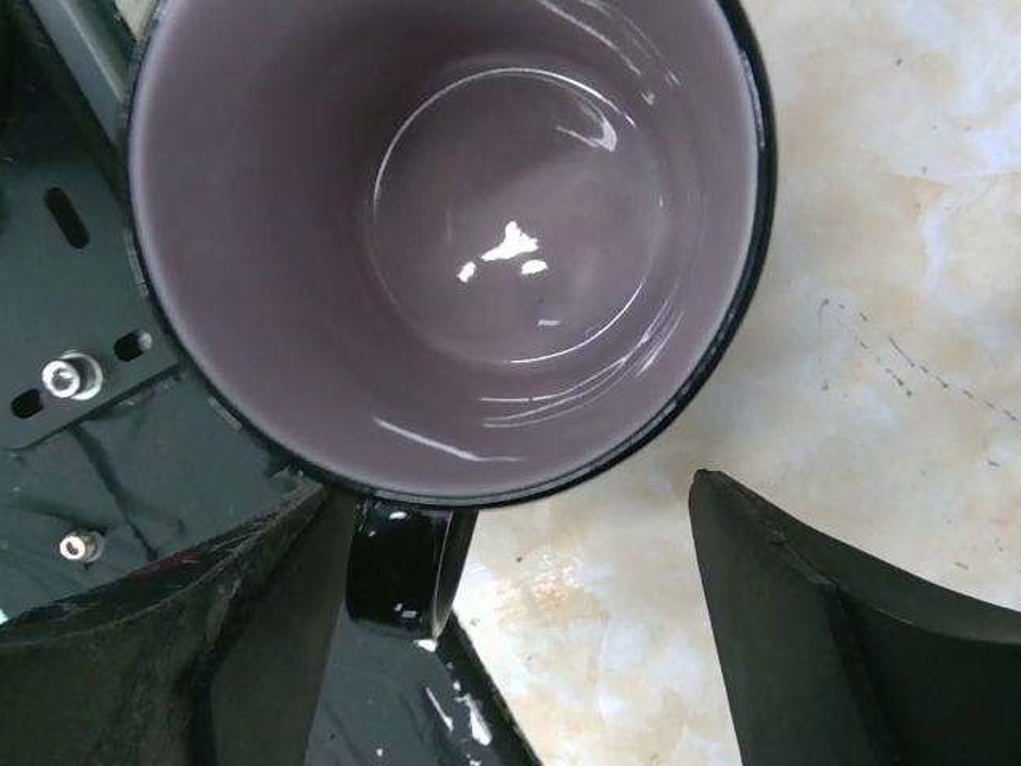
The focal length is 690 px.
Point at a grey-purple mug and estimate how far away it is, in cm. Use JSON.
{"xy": [449, 190], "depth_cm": 14.4}
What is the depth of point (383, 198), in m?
0.14
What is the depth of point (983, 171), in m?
0.16
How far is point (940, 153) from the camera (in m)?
0.16
